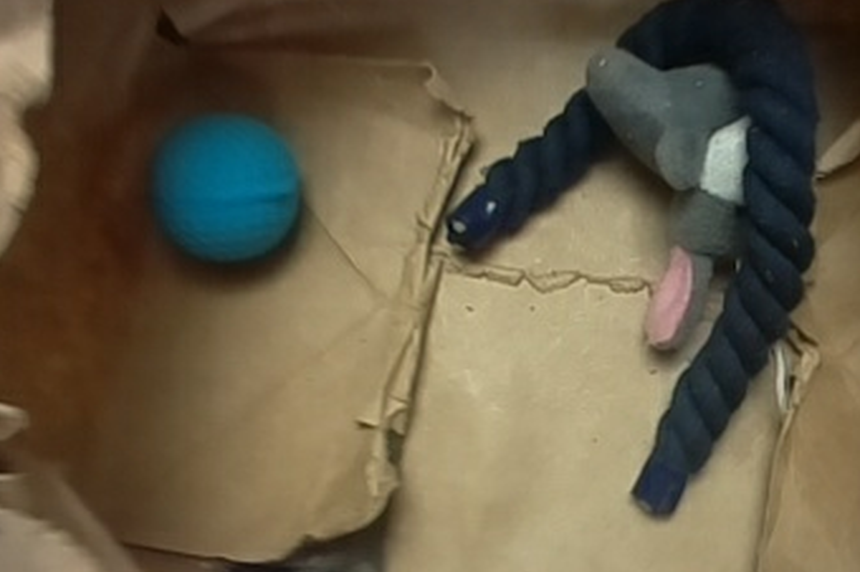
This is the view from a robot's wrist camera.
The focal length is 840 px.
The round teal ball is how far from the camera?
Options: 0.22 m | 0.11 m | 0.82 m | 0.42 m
0.22 m
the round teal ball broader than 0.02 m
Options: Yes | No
Yes
